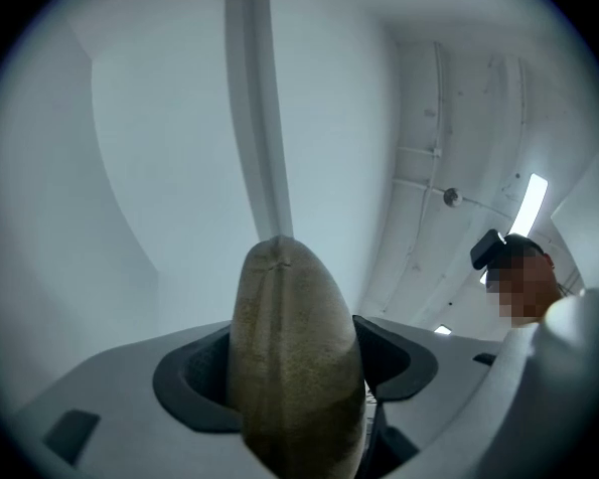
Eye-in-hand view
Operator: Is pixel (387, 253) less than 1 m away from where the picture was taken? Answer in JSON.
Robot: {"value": false}
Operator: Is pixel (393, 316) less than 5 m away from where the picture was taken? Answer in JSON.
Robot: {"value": true}
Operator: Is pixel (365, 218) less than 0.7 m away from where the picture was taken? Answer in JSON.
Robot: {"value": false}
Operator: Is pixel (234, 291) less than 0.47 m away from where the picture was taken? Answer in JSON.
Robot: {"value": false}
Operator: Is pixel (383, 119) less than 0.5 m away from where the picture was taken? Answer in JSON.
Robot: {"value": false}
